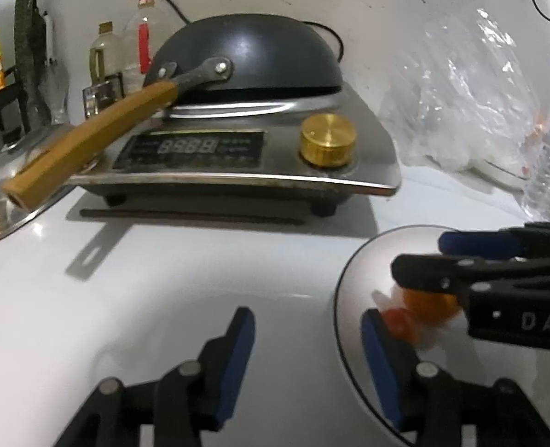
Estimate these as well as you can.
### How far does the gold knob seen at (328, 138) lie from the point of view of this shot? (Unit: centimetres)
17.7 centimetres.

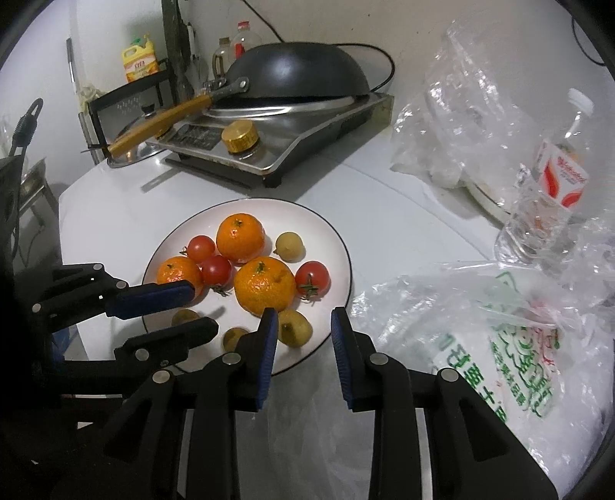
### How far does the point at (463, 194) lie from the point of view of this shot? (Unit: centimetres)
29.8 centimetres.

